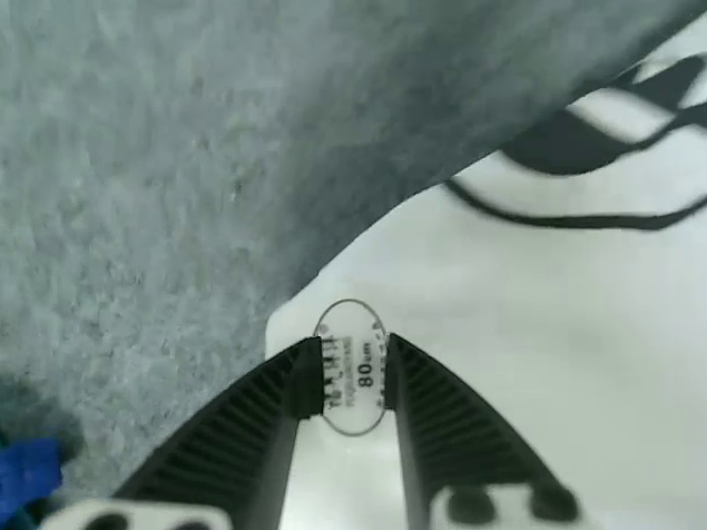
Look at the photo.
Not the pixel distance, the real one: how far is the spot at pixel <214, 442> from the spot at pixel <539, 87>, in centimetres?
12.6 centimetres.
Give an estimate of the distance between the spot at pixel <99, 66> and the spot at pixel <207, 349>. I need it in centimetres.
10.1 centimetres.
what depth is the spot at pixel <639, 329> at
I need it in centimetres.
13.6 centimetres.
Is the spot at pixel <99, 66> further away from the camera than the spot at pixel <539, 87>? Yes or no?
Yes.
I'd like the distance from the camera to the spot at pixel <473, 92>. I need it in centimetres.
14.8 centimetres.
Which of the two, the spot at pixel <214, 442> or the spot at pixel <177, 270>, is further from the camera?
The spot at pixel <177, 270>.
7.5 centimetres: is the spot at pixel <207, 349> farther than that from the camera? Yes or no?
Yes.
